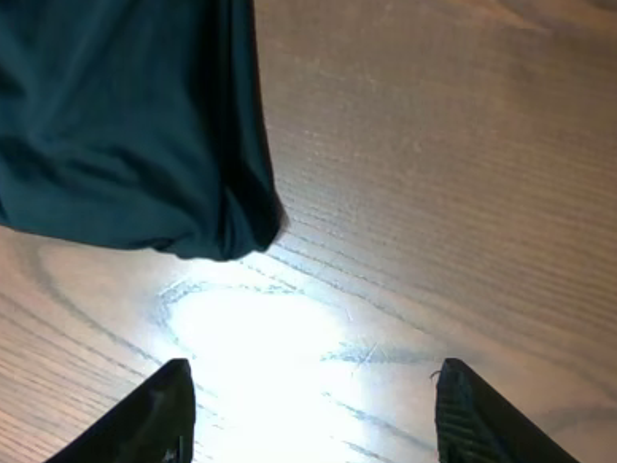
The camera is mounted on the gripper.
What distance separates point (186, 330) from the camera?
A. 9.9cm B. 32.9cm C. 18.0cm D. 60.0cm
B.
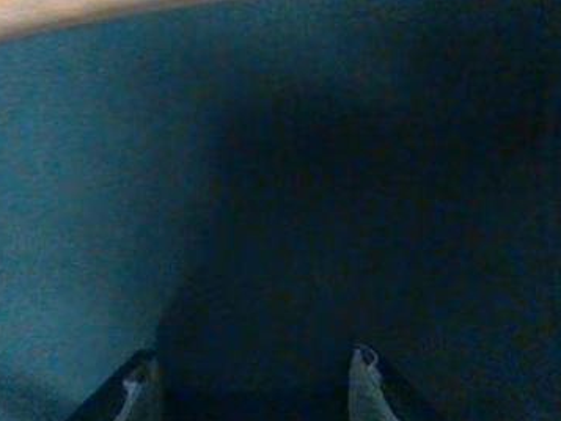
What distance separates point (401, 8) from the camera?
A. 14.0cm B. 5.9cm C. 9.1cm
C.
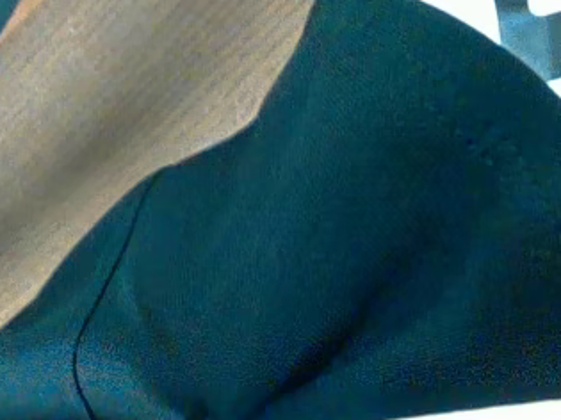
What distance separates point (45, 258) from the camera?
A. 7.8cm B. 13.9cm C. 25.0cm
C.
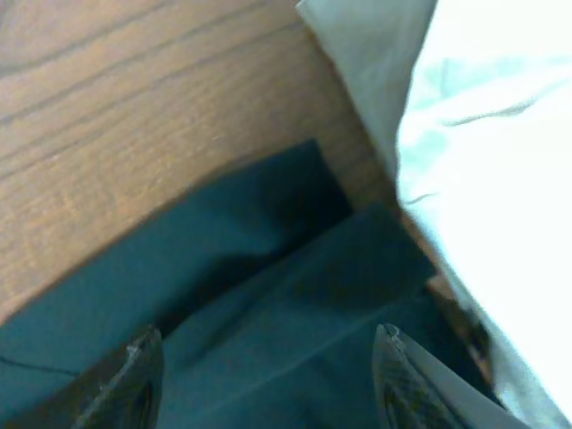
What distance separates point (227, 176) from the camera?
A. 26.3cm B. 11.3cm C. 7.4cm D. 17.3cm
D.
